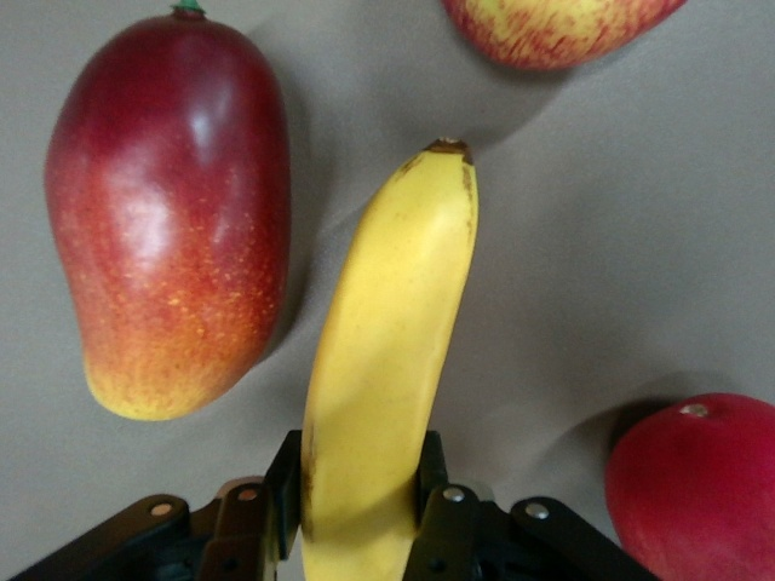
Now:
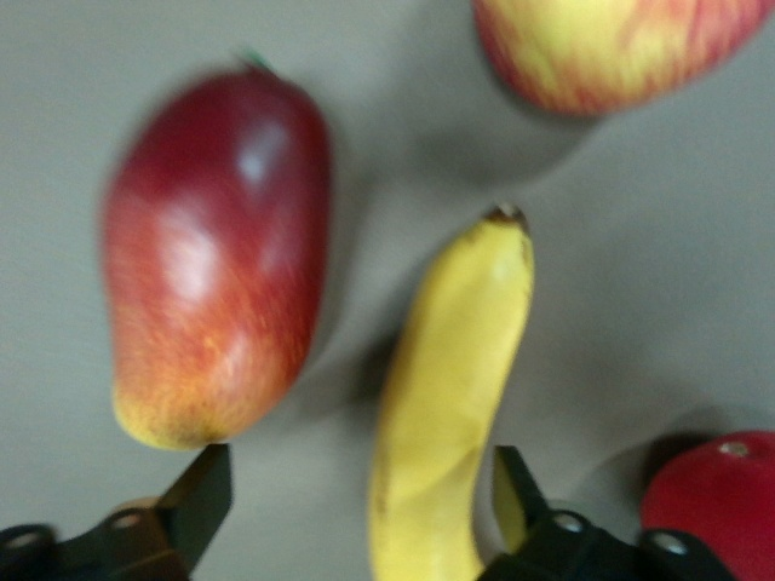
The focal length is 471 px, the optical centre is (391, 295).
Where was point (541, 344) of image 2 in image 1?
[507, 310]
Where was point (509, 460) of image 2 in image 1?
on the gripper
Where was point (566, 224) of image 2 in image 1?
[531, 187]
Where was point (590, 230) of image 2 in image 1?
[555, 193]
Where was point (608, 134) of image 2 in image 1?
[573, 95]
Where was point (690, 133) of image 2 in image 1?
[656, 94]
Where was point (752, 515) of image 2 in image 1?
[707, 471]
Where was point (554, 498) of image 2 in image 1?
[521, 465]
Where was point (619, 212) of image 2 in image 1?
[584, 175]
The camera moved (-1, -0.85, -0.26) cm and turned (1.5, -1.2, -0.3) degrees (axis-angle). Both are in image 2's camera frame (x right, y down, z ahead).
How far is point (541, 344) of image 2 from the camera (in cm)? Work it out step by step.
Same point in image 1: (507, 310)
Lens distortion: small
Corrected for the turn = (507, 310) rotated by (-1.5, 1.2, 0.3) degrees = (518, 323)
Shift in x = 518 - 541 = -23 px
Pixels from centre = 518 - 391 = 127 px
Depth = (focal length * move right - pixels from centre * move ahead) / shift = (471 * (-1) - 127 * (-0.26)) / (-23) = (-471 - (-33.02)) / (-23) = -437.98 / (-23) = 19.0 cm
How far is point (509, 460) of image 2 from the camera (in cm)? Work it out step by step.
Same point in image 1: it moves with the camera, so can't triangulate
Depth by eye: about 14.0 cm
